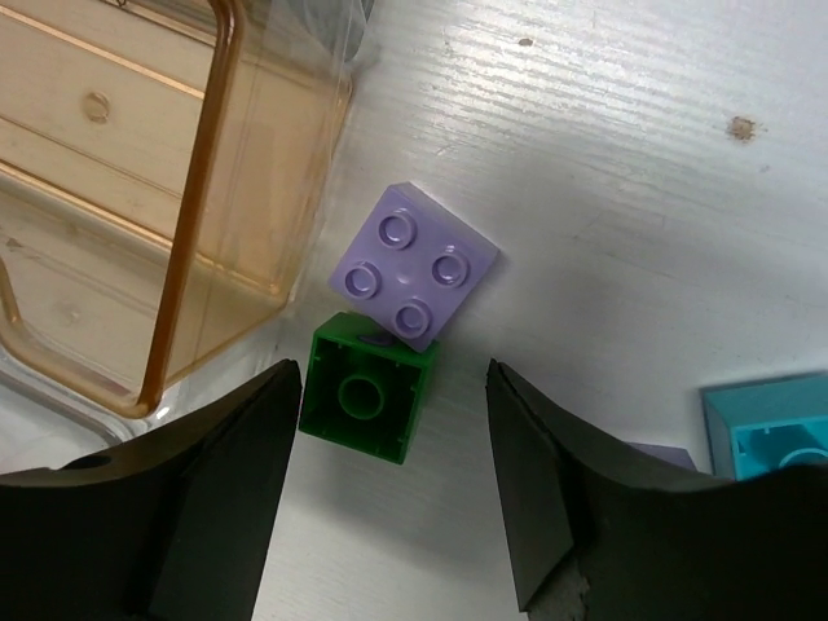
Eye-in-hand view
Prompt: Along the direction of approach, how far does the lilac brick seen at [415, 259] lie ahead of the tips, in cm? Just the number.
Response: 0.9

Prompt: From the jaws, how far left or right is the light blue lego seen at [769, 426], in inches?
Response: 3.5 to the right

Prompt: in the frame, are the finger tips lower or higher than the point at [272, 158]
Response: lower

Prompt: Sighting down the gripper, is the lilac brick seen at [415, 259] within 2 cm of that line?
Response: no

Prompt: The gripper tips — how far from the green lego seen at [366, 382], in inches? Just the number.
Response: 0.5

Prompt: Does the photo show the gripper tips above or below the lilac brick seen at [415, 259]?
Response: below

